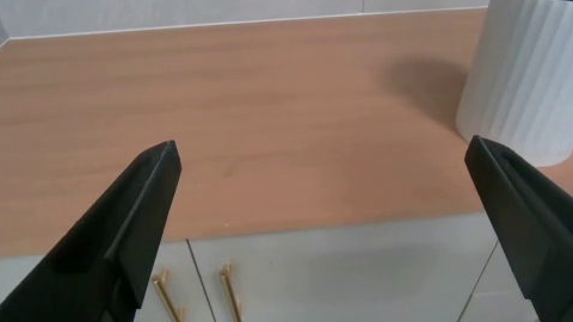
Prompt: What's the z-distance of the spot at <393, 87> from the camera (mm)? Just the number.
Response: 619

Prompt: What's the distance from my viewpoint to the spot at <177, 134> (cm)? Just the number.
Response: 53.0

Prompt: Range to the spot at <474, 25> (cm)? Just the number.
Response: 81.1

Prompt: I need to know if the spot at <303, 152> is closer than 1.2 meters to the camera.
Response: Yes

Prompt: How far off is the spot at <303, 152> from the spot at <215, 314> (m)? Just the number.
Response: 0.257

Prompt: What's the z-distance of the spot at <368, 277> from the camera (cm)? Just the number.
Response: 51.1

